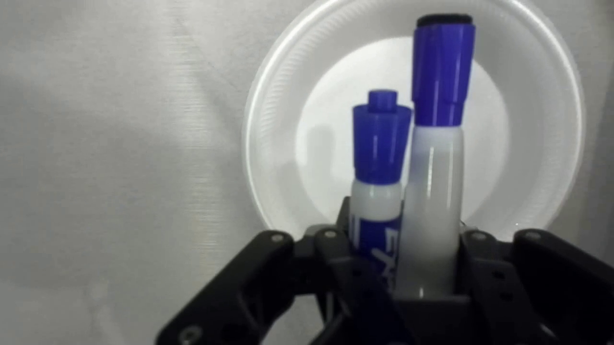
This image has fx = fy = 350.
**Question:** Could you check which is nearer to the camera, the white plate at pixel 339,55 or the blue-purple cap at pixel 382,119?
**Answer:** the blue-purple cap

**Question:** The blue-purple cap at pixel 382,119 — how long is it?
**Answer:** 3.1 centimetres

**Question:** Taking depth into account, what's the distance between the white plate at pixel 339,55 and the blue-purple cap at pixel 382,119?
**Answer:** 14.5 centimetres

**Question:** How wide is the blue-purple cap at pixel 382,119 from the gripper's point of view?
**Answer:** 1.8 centimetres

